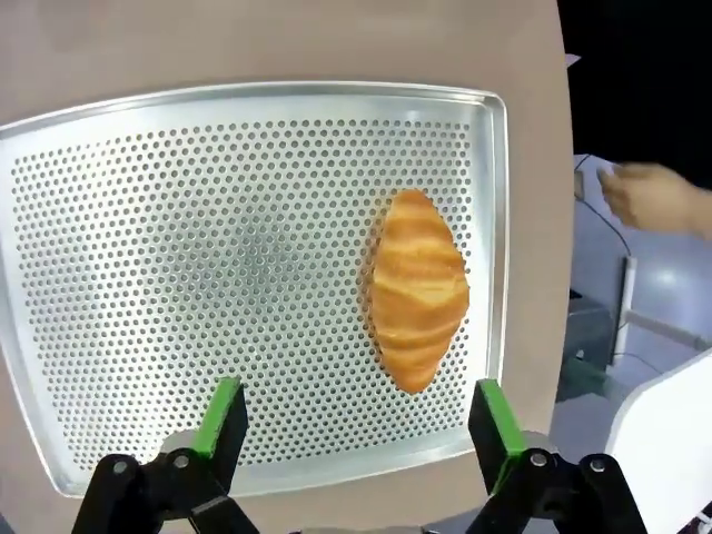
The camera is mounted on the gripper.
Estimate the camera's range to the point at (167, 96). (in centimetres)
22.4
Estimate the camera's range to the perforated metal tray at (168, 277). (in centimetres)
25.4
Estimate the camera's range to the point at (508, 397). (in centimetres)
34.7
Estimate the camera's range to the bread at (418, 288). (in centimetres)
25.0
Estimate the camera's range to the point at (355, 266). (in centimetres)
28.6
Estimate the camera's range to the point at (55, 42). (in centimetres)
19.8
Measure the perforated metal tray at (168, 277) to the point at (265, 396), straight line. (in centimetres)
11.2
